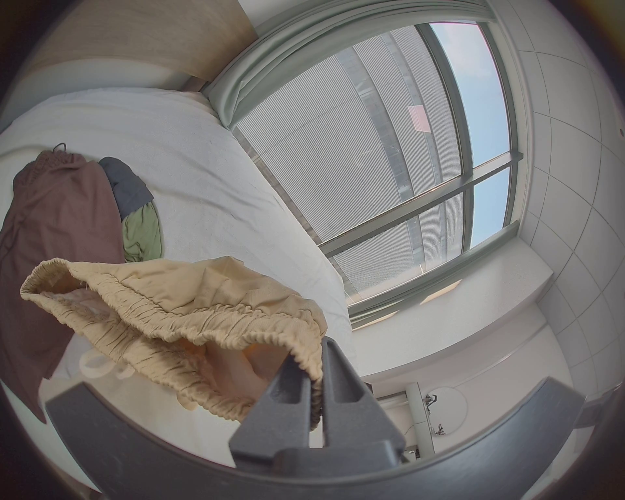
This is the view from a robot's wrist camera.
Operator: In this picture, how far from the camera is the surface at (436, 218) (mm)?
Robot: Roughly 1469 mm from the viewpoint.
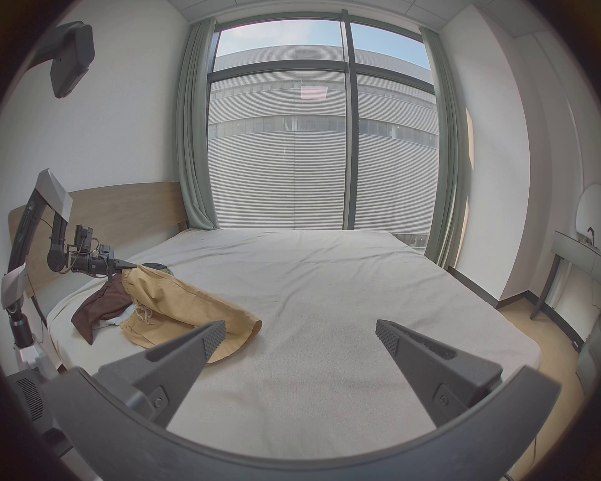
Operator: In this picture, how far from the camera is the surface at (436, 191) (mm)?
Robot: Roughly 1301 mm from the viewpoint.
